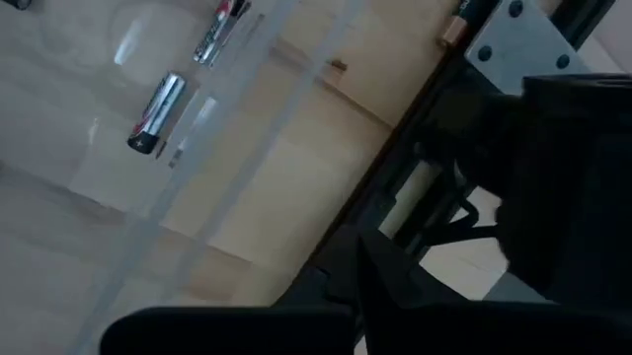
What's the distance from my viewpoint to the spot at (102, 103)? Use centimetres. 18.2 cm
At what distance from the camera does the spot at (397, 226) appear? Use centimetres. 24.3 cm
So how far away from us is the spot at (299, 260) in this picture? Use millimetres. 249 mm
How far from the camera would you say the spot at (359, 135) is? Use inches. 8.8 in
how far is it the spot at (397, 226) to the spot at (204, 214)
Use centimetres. 14.0 cm
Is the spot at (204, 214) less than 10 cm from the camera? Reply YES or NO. NO
